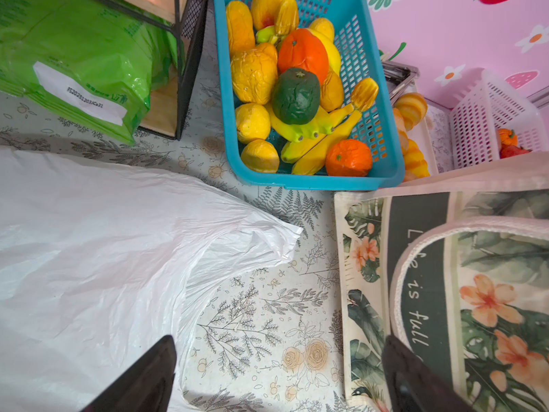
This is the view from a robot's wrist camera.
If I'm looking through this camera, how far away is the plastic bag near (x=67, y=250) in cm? approximately 24.4 cm
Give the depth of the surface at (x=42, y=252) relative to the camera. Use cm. approximately 24.2 cm
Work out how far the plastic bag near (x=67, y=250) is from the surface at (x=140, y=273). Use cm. approximately 7.8 cm
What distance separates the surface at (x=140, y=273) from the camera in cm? approximately 24.5 cm
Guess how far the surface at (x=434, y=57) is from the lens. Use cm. approximately 53.2 cm
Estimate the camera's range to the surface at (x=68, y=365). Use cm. approximately 23.1 cm
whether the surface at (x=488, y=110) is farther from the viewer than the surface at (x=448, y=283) yes
